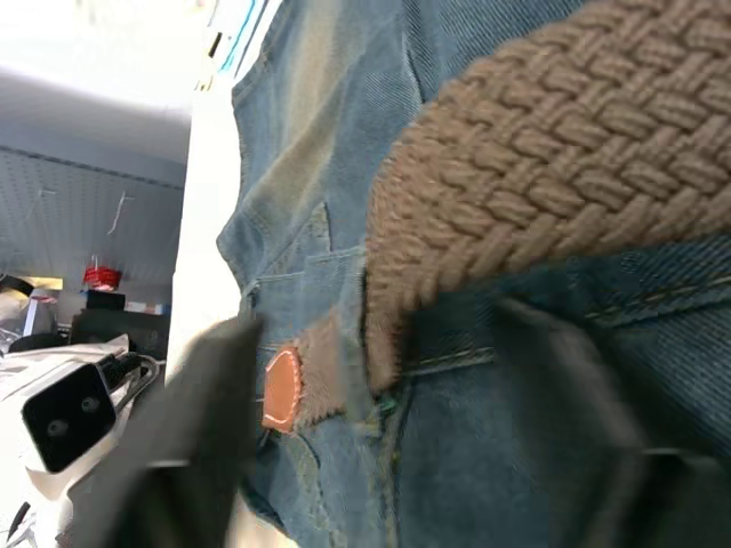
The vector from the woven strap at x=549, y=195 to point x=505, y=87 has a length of 2.2 cm.
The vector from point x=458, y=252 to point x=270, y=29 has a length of 38.0 cm.
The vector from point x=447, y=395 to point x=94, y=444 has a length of 19.9 cm.
